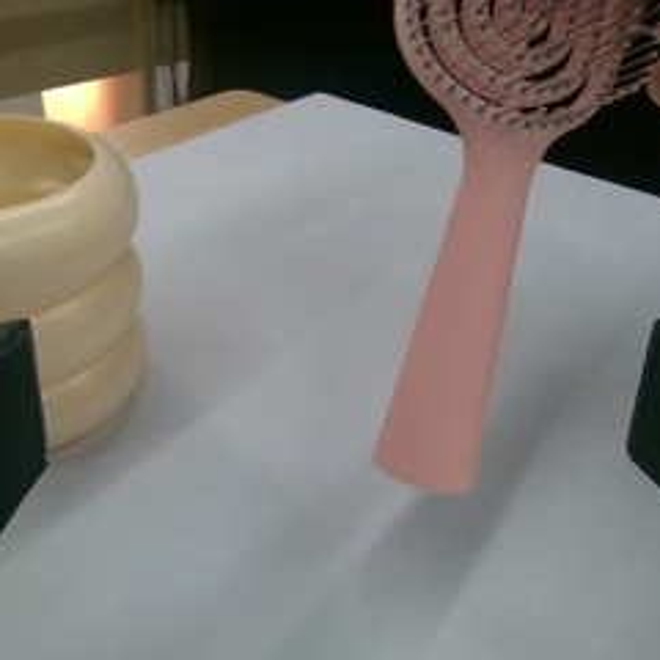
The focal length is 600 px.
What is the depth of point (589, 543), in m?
0.213
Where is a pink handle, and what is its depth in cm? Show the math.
Pixel: (435, 419)
Endpoints: (420, 485), (491, 149)
Apparent size = √((491 − 420)² + (485 − 149)²) = 343 px
Real size ≈ 9.6 cm
Distance = focal length × real size / apparent size = 600 × 9.6 / 343 = 16.8 cm
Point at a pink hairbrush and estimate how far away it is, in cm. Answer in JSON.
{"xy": [521, 61], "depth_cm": 15.9}
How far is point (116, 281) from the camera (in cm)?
21.1
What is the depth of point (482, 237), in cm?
16.6
